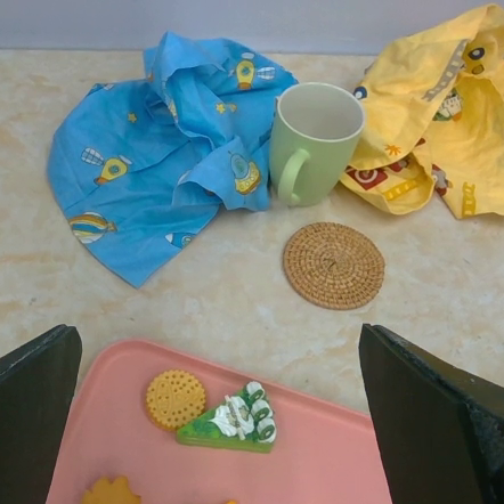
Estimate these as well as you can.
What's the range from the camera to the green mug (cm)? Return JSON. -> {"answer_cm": 48.2}
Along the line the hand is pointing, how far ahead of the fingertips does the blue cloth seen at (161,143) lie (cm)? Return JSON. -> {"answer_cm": 36.5}
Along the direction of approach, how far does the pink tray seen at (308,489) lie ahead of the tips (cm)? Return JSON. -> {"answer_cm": 3.1}
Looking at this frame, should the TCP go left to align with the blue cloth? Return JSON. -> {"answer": true}
